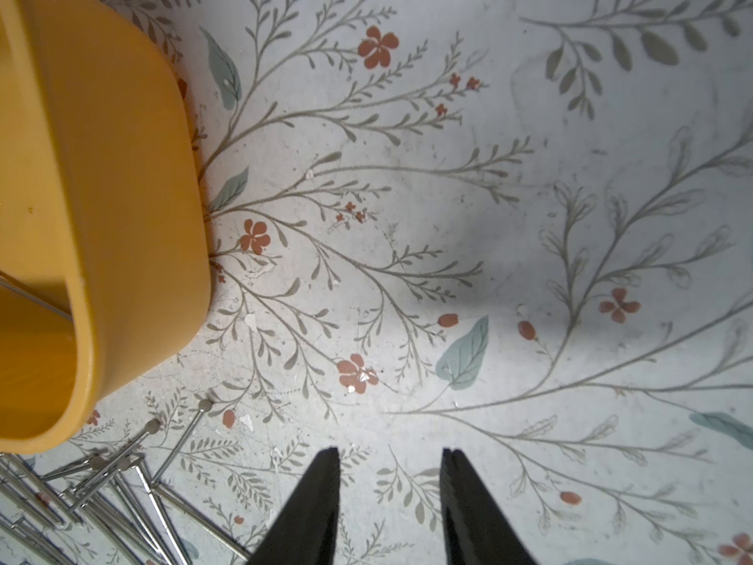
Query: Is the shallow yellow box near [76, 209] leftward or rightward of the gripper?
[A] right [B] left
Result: [B] left
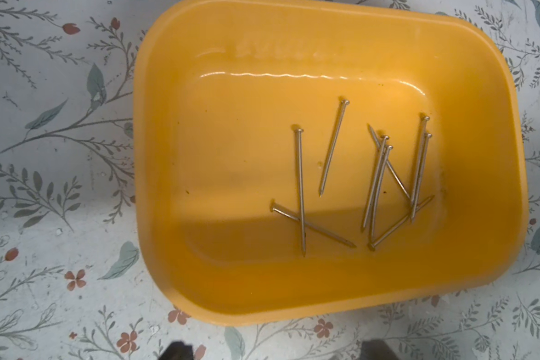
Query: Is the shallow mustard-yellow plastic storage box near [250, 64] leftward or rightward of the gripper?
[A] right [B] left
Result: [B] left
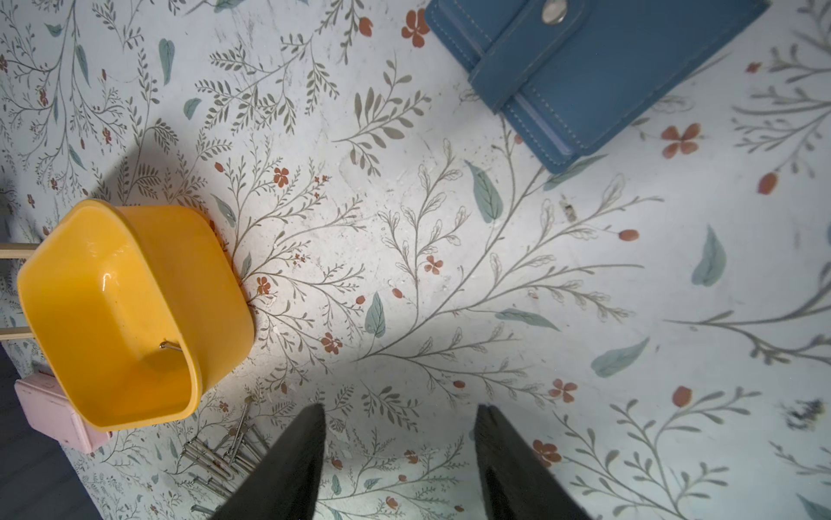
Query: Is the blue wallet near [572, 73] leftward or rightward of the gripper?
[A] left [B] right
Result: [B] right
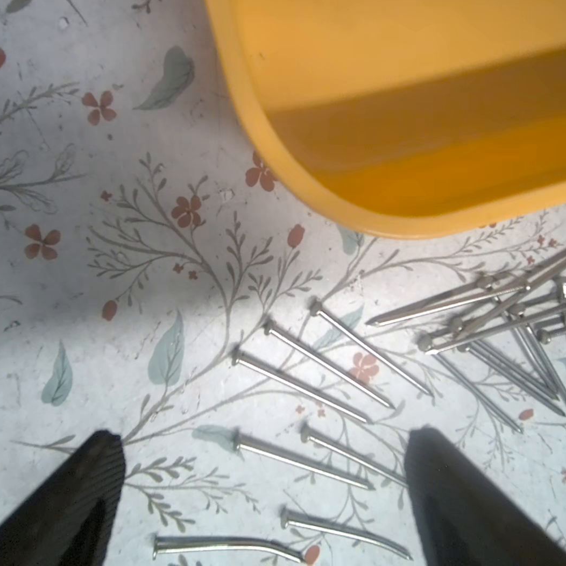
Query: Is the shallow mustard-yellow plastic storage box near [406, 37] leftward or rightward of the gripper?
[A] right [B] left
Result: [A] right
